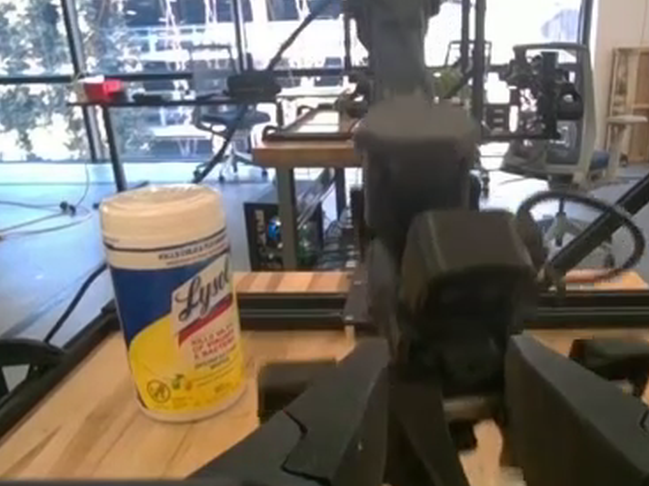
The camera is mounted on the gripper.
[INFO] estimated depth of the spot at (411, 442): 0.22 m
[INFO] 3D dist the spot at (644, 30) to the spot at (579, 108): 3.42 m
[INFO] the spot at (642, 76) distance from lens: 4.43 m
